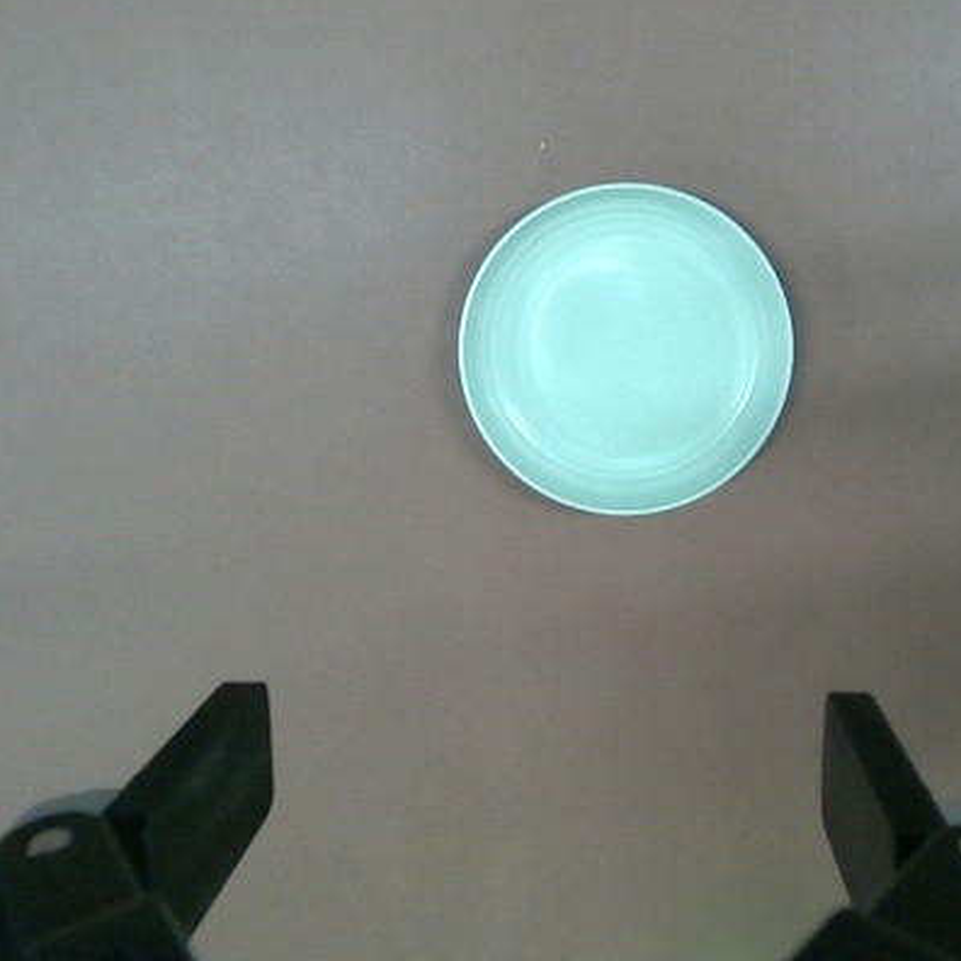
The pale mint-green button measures 18.7 centimetres across.
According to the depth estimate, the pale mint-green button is 54.2 centimetres from the camera.
